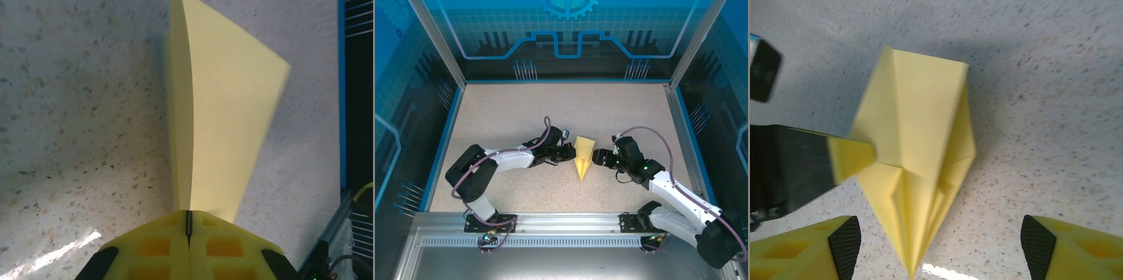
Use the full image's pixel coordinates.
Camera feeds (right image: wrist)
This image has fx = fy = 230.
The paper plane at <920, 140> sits 9.3 centimetres from the gripper's fingertips.
